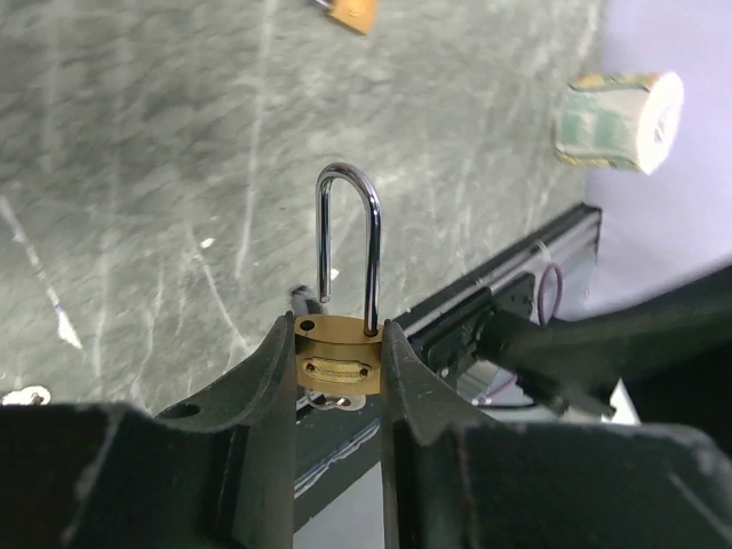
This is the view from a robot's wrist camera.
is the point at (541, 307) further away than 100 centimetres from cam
no
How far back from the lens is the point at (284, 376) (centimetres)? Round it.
The distance between the lens and the point at (284, 376) is 10 centimetres.
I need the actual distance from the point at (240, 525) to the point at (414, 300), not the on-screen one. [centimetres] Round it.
Measured in 3D, the distance from the point at (240, 525) to the point at (414, 300) is 37 centimetres.
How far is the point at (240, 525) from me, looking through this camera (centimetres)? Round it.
The estimated depth of the point at (240, 525) from the camera is 7 centimetres.
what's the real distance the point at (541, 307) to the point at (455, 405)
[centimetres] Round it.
The segment joining the point at (541, 307) and the point at (455, 405) has a length of 58 centimetres.
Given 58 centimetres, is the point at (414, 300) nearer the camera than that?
yes
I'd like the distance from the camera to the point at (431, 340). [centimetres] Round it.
Seen from the camera, the point at (431, 340) lies at a depth of 46 centimetres.
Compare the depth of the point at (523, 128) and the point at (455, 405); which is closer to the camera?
Between the point at (523, 128) and the point at (455, 405), the one closer to the camera is the point at (455, 405).
